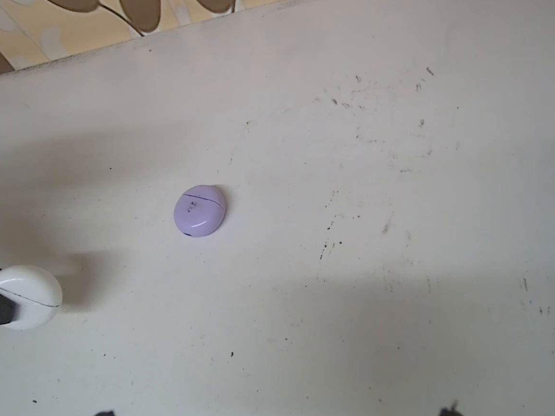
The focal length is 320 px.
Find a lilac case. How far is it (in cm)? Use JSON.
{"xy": [199, 211], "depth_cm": 29.2}
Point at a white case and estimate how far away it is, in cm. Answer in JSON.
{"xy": [29, 297], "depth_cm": 24.3}
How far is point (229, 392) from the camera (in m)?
0.24
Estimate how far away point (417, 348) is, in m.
0.22
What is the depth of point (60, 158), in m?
0.42
